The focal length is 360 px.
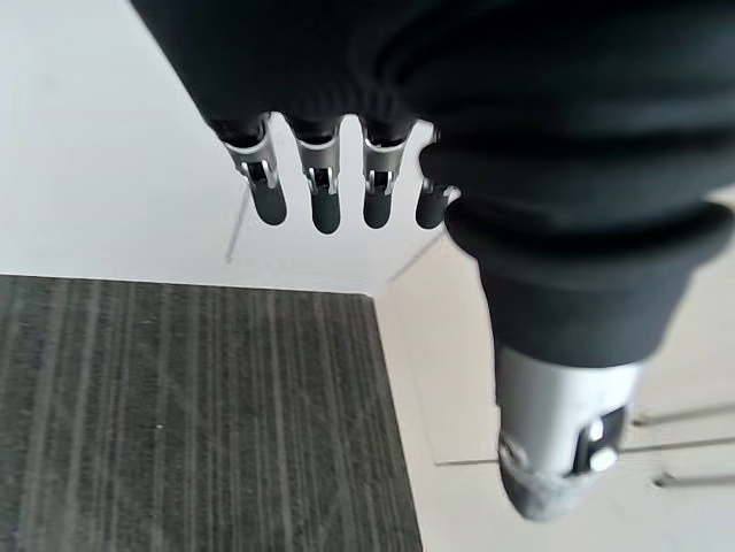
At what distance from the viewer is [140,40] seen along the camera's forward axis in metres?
0.32

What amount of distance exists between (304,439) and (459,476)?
0.29m

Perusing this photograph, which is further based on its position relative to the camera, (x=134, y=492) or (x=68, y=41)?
(x=134, y=492)

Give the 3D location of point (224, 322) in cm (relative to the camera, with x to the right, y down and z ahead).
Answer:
(-29.7, 5.2, 70.2)

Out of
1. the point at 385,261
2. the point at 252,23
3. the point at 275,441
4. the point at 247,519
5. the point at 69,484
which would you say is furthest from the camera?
the point at 385,261

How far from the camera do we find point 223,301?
28.25 inches

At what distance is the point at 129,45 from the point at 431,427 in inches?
27.65

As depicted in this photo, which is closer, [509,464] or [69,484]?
[509,464]

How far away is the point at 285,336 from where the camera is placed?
747mm

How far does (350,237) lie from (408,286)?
0.20 m

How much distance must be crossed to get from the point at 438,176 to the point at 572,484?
0.06m

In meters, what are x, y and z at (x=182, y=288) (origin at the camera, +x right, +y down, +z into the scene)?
(-0.374, -0.015, 0.691)

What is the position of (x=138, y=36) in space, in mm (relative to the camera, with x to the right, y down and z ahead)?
(-212, -233, 316)

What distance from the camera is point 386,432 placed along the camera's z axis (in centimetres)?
76.1

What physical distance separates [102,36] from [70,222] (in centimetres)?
30.6

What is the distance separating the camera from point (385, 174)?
0.477 feet

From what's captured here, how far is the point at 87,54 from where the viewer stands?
323mm

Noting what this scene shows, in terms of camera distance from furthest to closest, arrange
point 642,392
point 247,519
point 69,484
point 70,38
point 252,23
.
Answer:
point 247,519
point 69,484
point 642,392
point 70,38
point 252,23

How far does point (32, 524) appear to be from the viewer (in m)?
0.47

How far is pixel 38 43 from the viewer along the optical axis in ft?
1.01

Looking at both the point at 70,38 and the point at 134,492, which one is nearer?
the point at 70,38

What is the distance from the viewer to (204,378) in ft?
2.11

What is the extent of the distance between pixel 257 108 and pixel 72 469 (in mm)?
670
